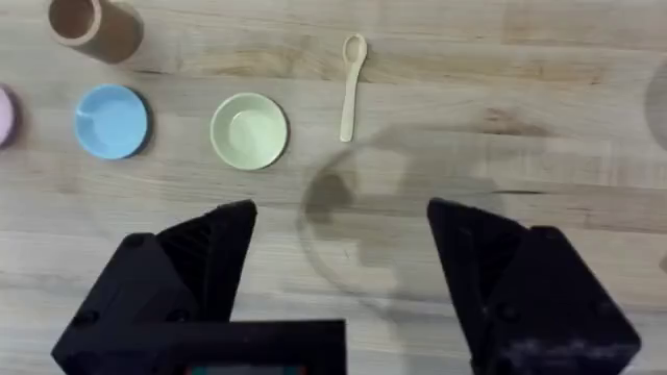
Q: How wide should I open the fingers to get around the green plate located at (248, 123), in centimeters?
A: Somewhere near 8.0cm.
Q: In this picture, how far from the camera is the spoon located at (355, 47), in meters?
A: Looks like 0.390m.
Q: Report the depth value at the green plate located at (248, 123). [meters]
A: About 0.398m.
